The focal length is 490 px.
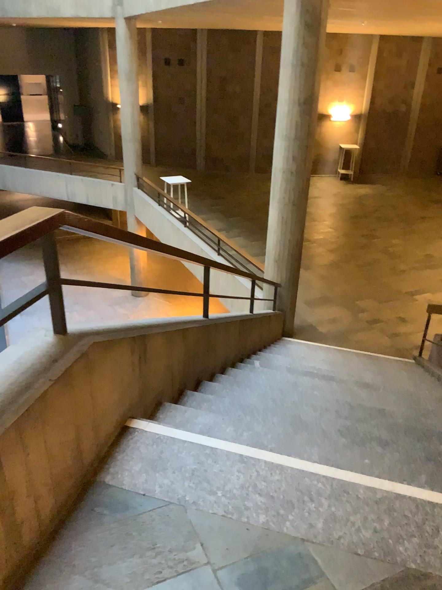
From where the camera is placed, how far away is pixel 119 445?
1.94 m

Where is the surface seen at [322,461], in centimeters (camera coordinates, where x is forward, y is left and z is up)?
(194, -41, -68)

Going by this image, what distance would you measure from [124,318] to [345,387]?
6.70 feet

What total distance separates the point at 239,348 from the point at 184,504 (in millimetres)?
2409

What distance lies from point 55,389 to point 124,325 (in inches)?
23.5

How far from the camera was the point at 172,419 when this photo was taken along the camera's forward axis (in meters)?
2.33

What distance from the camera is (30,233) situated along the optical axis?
1.36m

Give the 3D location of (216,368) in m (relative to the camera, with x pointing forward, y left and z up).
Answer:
(3.45, 0.03, -0.57)

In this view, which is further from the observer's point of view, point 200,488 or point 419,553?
point 200,488

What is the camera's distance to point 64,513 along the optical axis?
1617 millimetres

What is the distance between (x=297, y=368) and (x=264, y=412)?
1.57m

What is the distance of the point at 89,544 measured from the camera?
153 centimetres

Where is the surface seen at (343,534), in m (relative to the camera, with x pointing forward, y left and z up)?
(1.58, -0.40, -0.80)

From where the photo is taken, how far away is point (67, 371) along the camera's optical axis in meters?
1.55

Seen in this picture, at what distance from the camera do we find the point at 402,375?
14.5ft

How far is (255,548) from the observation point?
5.05 feet

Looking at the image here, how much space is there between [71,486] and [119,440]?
1.06ft

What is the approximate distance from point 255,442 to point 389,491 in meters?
0.58

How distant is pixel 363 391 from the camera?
11.5 feet
